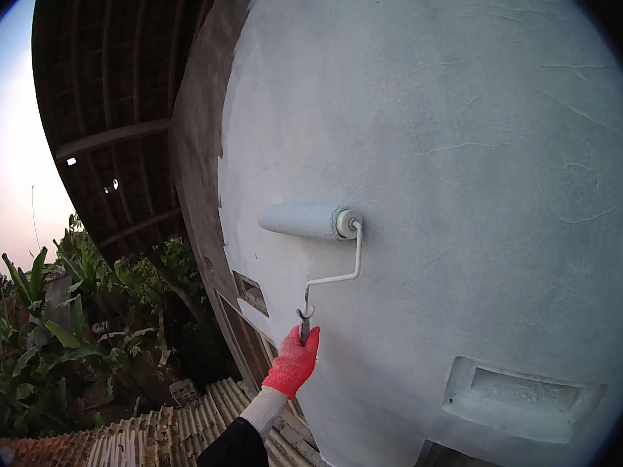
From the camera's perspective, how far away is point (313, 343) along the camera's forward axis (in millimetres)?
395

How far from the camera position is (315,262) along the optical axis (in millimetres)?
447

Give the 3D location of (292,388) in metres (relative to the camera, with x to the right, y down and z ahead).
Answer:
(-0.028, 0.261, 0.340)

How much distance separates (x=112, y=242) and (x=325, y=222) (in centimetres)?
310.7

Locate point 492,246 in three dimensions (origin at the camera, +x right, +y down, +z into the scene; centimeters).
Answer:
(18.1, 1.1, 18.8)

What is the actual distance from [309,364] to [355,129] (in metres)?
0.380

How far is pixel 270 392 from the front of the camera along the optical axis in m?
0.334

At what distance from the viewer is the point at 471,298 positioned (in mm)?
217

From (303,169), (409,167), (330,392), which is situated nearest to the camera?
(409,167)

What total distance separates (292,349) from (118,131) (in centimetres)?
215.2

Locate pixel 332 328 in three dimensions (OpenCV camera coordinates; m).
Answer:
(0.044, 0.191, 0.458)

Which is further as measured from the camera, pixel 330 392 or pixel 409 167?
pixel 330 392

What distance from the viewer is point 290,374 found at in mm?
354

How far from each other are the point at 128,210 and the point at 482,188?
2853 mm

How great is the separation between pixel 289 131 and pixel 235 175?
0.985 ft

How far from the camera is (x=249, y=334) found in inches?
60.89

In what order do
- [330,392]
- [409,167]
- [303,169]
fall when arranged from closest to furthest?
[409,167] → [303,169] → [330,392]

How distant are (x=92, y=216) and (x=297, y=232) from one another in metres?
2.582

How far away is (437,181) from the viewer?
222mm

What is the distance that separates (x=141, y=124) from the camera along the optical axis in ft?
4.763

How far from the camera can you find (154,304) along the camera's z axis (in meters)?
3.718

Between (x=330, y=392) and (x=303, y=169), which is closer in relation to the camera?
(x=303, y=169)
